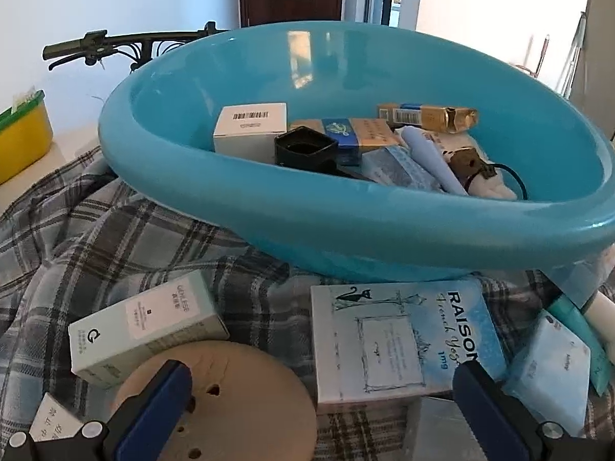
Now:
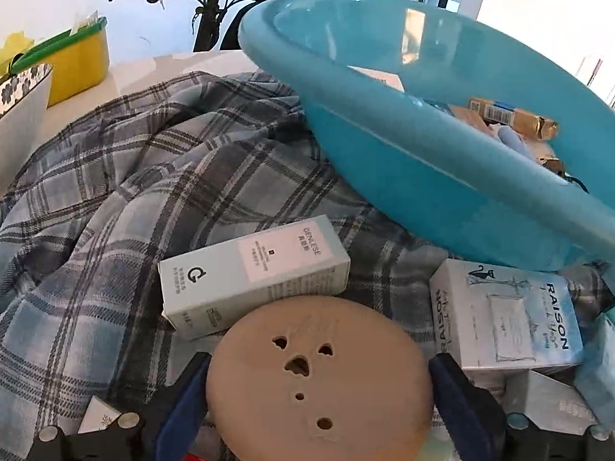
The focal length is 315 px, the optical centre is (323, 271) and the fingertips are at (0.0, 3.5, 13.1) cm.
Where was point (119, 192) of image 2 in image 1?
[44, 265]
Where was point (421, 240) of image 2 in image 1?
[293, 270]
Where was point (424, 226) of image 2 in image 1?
[294, 257]
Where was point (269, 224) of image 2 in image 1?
[165, 275]
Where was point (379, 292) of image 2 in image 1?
[257, 331]
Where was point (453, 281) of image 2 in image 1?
[314, 310]
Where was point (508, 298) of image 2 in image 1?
[387, 319]
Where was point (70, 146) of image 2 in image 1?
[10, 226]
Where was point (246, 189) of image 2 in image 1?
[137, 248]
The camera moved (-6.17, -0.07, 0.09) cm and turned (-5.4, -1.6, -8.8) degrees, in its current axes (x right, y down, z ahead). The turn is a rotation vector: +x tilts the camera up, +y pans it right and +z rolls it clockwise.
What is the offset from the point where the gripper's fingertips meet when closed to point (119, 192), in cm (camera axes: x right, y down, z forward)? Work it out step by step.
Same point in image 1: (44, 265)
Lens distortion: too large to triangulate
Depth ≈ 15.2 cm
Right of the camera ≈ -11.9 cm
Down from the camera ≈ -4.6 cm
Offset = (right, down, depth) − fingertips = (-11.9, -4.6, 15.2) − (0.0, 3.5, 13.1) = (-11.9, -8.1, 2.1) cm
Is that point where the fingertips would close? no
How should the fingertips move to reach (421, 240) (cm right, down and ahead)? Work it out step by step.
Same point in image 1: (293, 270)
Lens distortion: small
Corrected for the turn = (293, 270) rotated by (5.4, 1.6, 8.8) degrees = (304, 236)
Disparity in x = 304 − 421 = -117 px
Pixels from centre = 304 − 323 = -19 px
Depth = (focal length × move right − pixels from centre × move ahead) / disparity = (315 × (-6.17) − (-19) × 0.09) / (-117) = (-1943.55 − (-1.71)) / (-117) = -1941.84 / (-117) = 16.6 cm
Right of the camera ≈ 5.4 cm
Down from the camera ≈ -1.7 cm
Offset = (right, down, depth) − fingertips = (5.4, -1.7, 16.6) − (0.0, 3.5, 13.1) = (5.4, -5.2, 3.5) cm
Is that point where the fingertips would close? no
